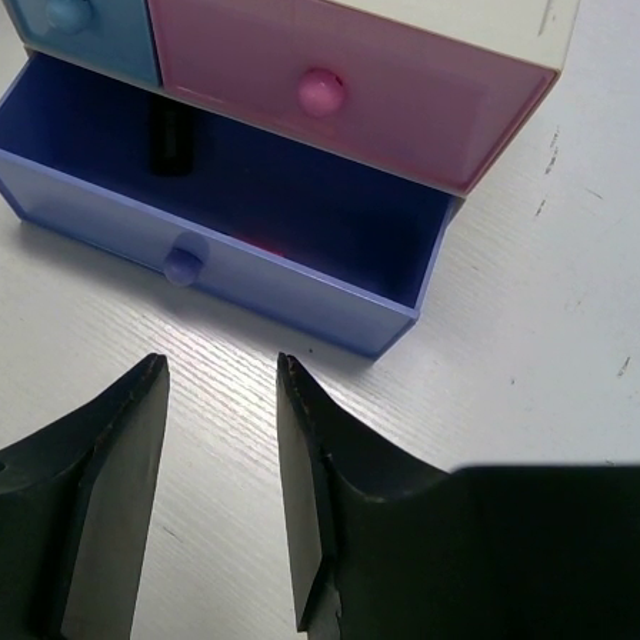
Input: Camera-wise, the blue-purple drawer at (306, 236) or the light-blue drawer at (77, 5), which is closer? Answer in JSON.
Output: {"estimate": "light-blue drawer"}
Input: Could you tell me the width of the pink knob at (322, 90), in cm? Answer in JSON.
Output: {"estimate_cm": 1.8}
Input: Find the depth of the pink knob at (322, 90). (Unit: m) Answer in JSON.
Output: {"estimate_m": 0.218}
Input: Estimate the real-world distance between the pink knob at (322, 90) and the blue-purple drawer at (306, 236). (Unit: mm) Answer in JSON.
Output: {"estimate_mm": 122}
